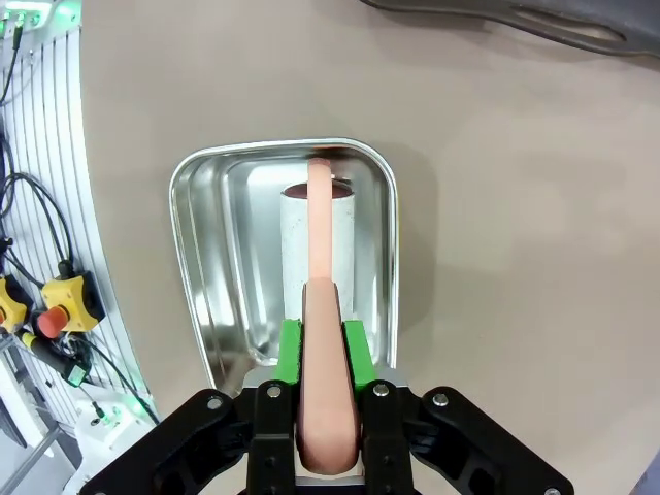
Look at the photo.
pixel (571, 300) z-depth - 24.1 centimeters.
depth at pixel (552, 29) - 15.6 centimeters.
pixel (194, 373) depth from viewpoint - 32.0 centimeters.
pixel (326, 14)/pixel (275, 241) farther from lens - Pixel (275, 241).
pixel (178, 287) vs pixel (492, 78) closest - Pixel (492, 78).
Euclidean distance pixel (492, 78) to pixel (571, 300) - 17.0 centimeters.
